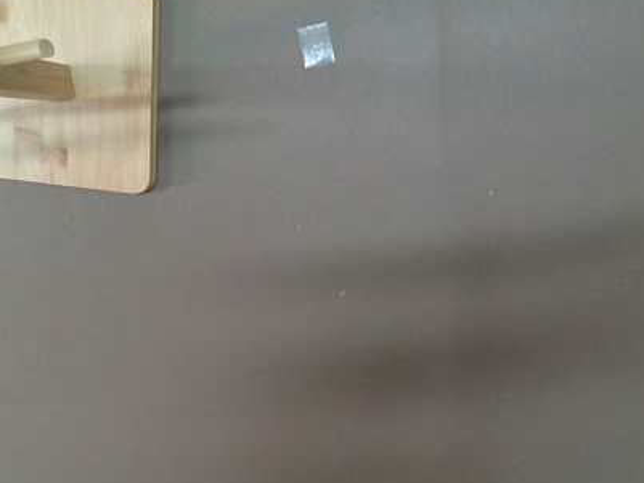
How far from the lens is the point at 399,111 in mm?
485

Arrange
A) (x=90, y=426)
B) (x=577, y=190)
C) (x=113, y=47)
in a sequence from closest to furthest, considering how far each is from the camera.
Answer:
(x=577, y=190) → (x=113, y=47) → (x=90, y=426)

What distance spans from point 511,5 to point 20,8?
14.76 inches

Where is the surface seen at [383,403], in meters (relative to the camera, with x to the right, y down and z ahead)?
(0.053, 0.140, 0.525)

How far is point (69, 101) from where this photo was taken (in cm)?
51.9

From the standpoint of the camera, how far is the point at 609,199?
0.469 m

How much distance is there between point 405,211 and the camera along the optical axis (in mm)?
496

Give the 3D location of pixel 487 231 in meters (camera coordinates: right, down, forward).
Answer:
(0.131, -0.007, 0.488)

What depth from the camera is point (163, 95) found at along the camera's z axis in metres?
0.515

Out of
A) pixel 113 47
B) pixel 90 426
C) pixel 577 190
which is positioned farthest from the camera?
pixel 90 426

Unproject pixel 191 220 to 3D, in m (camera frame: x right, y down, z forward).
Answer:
(-0.107, -0.016, 0.527)

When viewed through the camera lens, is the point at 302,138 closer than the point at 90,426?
Yes

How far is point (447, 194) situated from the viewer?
489 mm

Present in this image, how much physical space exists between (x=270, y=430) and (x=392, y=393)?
0.380 ft

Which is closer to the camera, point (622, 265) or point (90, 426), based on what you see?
point (622, 265)

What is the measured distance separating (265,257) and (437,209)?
146mm

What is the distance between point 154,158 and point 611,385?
0.418 m

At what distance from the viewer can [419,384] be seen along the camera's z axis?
51.7cm

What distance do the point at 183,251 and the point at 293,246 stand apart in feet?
0.308

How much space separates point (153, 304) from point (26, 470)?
0.222 m

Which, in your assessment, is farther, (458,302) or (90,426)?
(90,426)

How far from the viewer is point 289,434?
0.545 m

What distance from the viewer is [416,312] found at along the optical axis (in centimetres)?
50.8
